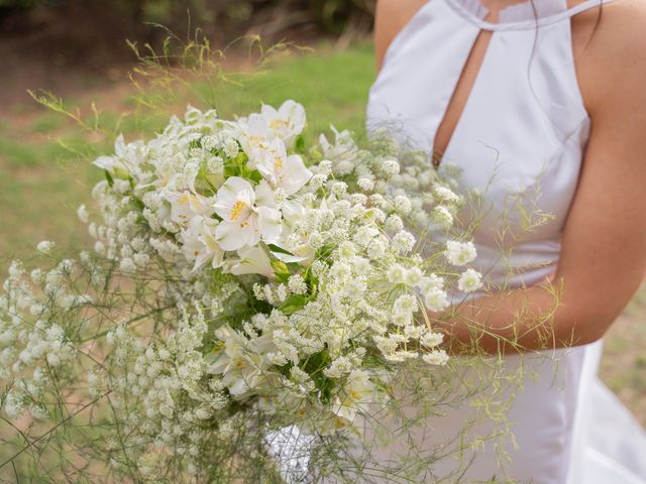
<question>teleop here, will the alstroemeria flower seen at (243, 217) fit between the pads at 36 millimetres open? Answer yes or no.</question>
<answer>No</answer>
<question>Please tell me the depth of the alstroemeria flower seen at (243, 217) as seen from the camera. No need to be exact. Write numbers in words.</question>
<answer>One thousand one hundred twelve millimetres</answer>
